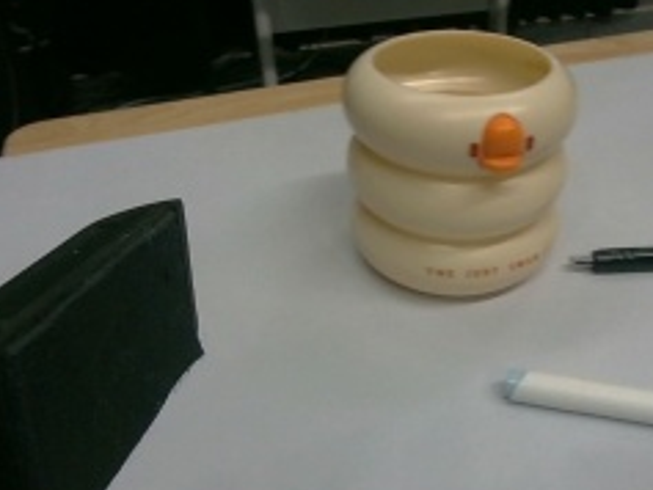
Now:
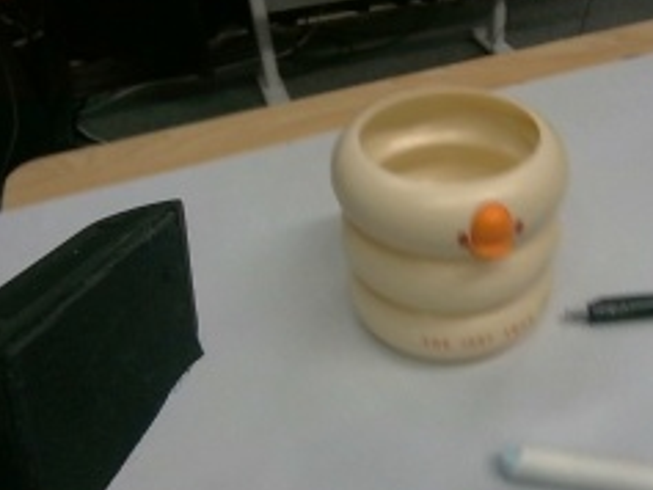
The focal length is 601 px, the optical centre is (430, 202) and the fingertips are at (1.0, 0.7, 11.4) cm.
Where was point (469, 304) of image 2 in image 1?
[476, 231]
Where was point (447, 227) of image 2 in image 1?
[459, 138]
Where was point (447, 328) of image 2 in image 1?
[453, 258]
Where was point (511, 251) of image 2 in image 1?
[520, 174]
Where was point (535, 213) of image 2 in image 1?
[545, 132]
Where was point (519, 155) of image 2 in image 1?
[529, 82]
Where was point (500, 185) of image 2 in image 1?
[512, 99]
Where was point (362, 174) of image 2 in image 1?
[375, 90]
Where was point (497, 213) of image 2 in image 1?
[508, 124]
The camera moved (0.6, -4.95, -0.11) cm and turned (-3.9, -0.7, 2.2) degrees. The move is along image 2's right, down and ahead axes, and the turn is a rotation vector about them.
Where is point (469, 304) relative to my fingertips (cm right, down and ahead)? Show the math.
Match in image 1: (476, 231)
Lens distortion: small
Corrected for the turn = (476, 231) rotated by (3.9, 0.7, -2.2) degrees = (484, 188)
Shift in y = 188 − 304 = -116 px
Pixels from centre = 188 − 202 = -14 px
Depth = (focal length × move down − pixels from centre × move ahead) ÷ shift = (601 × (-4.95) − (-14) × (-0.11)) ÷ (-116) = (-2974.95 − 1.54) ÷ (-116) = -2976.49 ÷ (-116) = 25.7 cm
Right of the camera = (x − centre x) × depth ÷ focal length = (469 − 430) × 25.7 ÷ 601 = 1.7 cm
Down from the camera = (y − centre y) × depth ÷ focal length = (304 − 202) × 25.7 ÷ 601 = 4.4 cm
From the fingertips = (right, down, depth) − fingertips = (1.7, 4.4, 25.7) − (1.0, 0.7, 11.4) = (0.7, 3.7, 14.3) cm
Would closing now pinch that exact spot? no
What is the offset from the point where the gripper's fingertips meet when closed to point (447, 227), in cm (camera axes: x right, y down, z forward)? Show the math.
Match in image 1: (459, 138)
Lens distortion: small
Corrected for the turn = (459, 138) rotated by (3.9, 0.7, -2.2) degrees = (463, 95)
Shift in y = 95 − 227 = -132 px
Pixels from centre = 95 − 202 = -107 px
Depth = (focal length × move down − pixels from centre × move ahead) ÷ shift = (601 × (-4.95) − (-107) × (-0.11)) ÷ (-132) = (-2974.95 − 11.77) ÷ (-132) = -2986.72 ÷ (-132) = 22.6 cm
Right of the camera = (x − centre x) × depth ÷ focal length = (447 − 430) × 22.6 ÷ 601 = 0.6 cm
Down from the camera = (y − centre y) × depth ÷ focal length = (227 − 202) × 22.6 ÷ 601 = 0.9 cm
From the fingertips = (right, down, depth) − fingertips = (0.6, 0.9, 22.6) − (1.0, 0.7, 11.4) = (-0.4, 0.2, 11.2) cm
Would closing now pinch that exact spot? no
